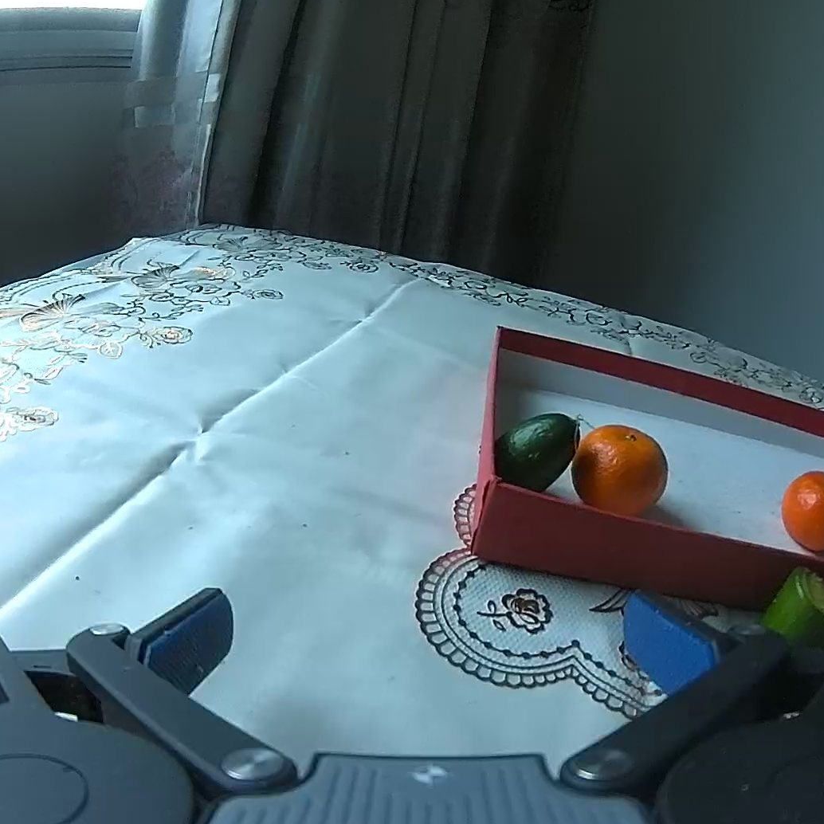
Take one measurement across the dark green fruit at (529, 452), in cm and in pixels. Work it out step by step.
Physical span ≈ 3.4 cm
Edge pixels: (495, 452), (574, 452)
Apparent span = 574 − 495 = 79 px
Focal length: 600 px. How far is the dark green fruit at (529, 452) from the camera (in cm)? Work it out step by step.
Depth = focal length × physical span / apparent span = 600 × 3.4 / 79 = 25.8 cm
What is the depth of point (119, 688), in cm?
7.4
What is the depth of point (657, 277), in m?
1.146
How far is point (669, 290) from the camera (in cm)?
114.1
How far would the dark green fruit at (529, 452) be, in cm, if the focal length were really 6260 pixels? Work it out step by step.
Depth = focal length × physical span / apparent span = 6260 × 3.4 / 79 = 269.4 cm
